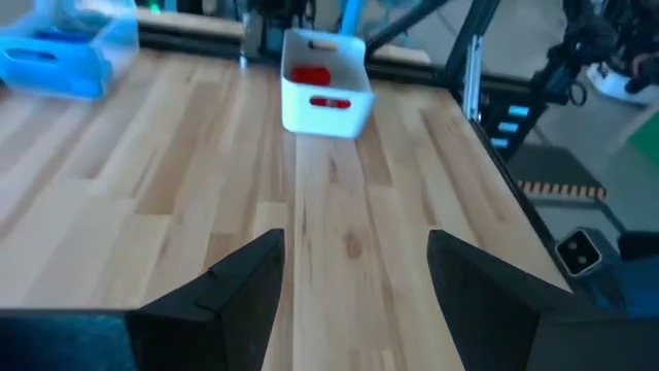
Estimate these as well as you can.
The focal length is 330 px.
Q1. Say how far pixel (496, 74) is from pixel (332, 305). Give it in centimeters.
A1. 67.9

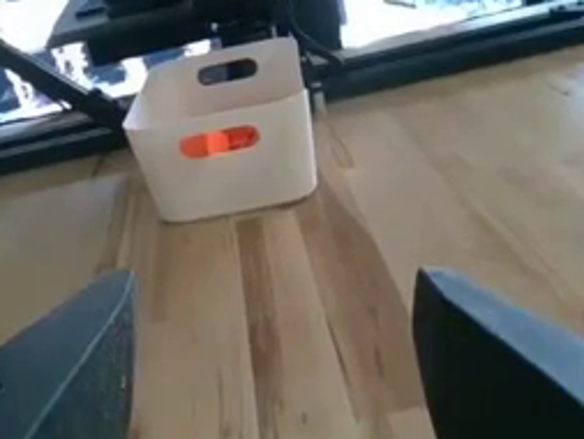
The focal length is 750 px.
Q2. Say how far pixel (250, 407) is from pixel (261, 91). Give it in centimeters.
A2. 39.0

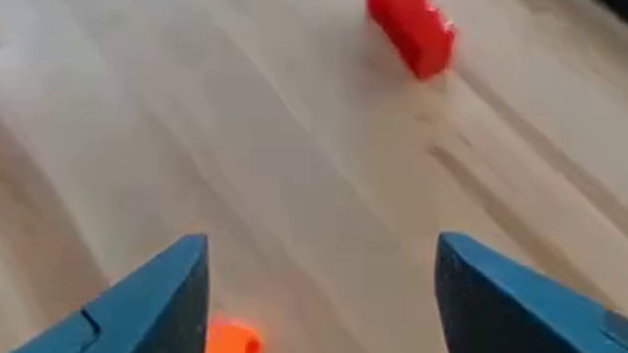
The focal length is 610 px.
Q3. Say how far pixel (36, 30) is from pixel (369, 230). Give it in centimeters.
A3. 26.4

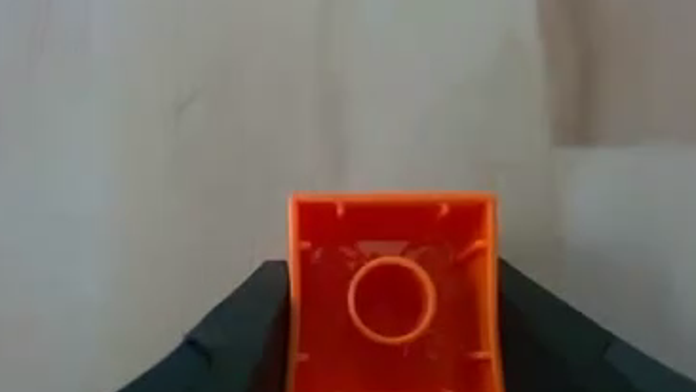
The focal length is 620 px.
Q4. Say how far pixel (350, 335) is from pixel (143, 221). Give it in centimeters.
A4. 4.6

